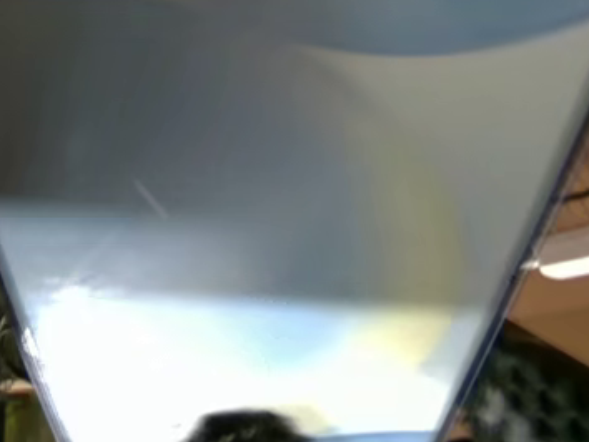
<question>Work out how far the gripper fingertips are from the phone.</question>
<answer>My estimate: 2.3 inches.</answer>
